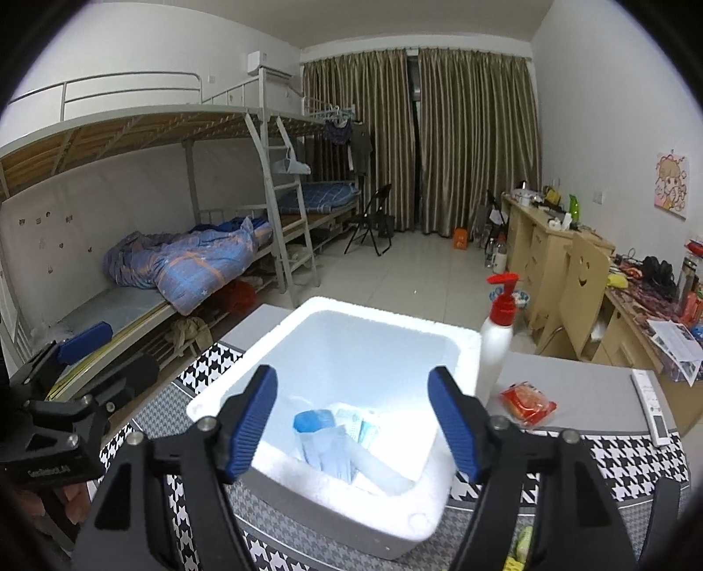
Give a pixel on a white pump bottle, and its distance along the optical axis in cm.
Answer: column 497, row 338, 25cm
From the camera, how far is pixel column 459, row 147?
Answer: 290cm
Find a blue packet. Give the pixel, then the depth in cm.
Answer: column 314, row 422, 21cm
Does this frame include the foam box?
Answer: yes
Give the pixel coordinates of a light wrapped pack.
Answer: column 364, row 428
